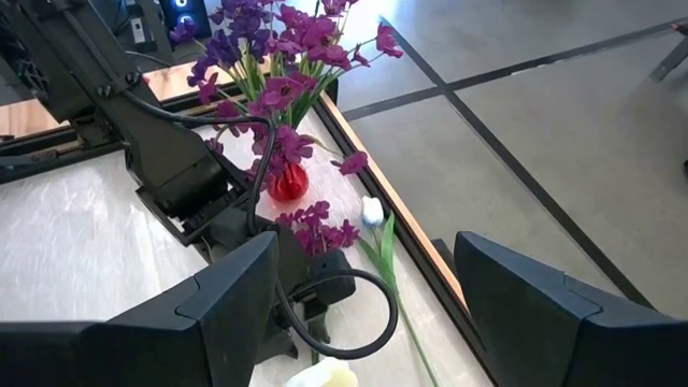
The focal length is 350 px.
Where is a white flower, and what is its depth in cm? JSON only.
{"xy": [373, 214], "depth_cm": 52.3}
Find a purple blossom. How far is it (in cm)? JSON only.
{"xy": [355, 162], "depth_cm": 35.9}
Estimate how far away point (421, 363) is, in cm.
44.5
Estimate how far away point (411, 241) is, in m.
0.52
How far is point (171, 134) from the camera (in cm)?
29.4
